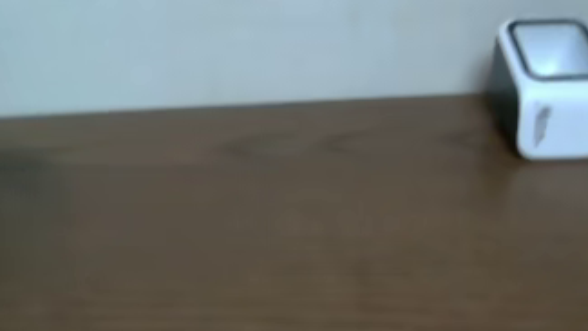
**Point (x=284, y=321) is how far from the camera? Reply in plain English.**
Roughly 340 mm.

**Point (x=290, y=161) is how far from the camera? Reply in plain English.**
Roughly 504 mm.

**Point (x=265, y=284) is how far from the camera? Reply in plain English.**
Roughly 368 mm.

**Point (x=373, y=140) is how far from the camera? Reply in plain English.**
Roughly 536 mm.

**Point (x=304, y=246) is how far from the camera? Reply in plain English.**
Roughly 401 mm.

**Point (x=406, y=38) is how far from the camera? Reply in plain English.**
Roughly 593 mm.

